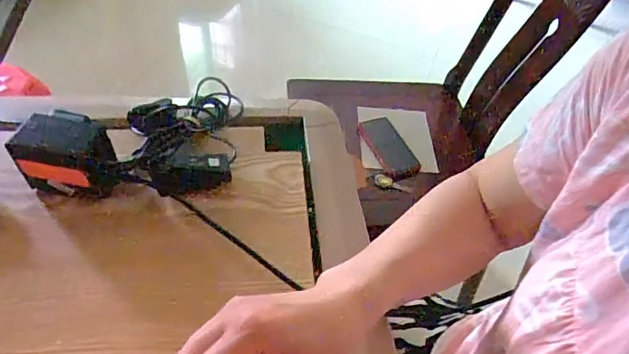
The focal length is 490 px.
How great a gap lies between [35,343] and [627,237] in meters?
0.460

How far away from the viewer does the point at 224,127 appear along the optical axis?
0.576m

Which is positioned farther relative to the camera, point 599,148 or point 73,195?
point 73,195

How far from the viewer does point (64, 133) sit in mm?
481

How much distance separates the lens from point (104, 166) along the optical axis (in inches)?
19.51

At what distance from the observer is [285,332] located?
290mm

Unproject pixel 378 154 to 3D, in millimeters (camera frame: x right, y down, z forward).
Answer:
(135, -49, 1032)

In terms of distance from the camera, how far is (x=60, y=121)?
1.576ft

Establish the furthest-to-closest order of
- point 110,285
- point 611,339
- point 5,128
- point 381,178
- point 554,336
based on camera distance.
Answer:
point 381,178 > point 5,128 > point 110,285 > point 554,336 > point 611,339

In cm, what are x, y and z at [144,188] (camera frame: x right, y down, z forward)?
(-17.1, 1.2, 50.4)

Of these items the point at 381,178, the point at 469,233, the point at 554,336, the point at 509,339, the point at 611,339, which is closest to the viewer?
the point at 611,339

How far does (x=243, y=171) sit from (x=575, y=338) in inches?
14.22

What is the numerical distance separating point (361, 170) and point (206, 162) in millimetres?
534

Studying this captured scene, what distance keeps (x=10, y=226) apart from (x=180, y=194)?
6.44 inches

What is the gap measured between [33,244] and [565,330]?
0.470 m

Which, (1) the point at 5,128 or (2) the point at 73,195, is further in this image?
(1) the point at 5,128

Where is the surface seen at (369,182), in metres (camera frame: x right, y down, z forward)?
(0.113, 0.011, 1.000)

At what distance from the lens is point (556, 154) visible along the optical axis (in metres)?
0.344

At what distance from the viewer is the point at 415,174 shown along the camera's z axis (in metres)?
1.022

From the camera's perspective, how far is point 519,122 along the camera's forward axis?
990mm

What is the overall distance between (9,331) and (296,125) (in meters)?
0.355

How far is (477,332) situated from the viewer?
47.5 centimetres

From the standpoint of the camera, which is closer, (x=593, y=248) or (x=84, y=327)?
(x=593, y=248)
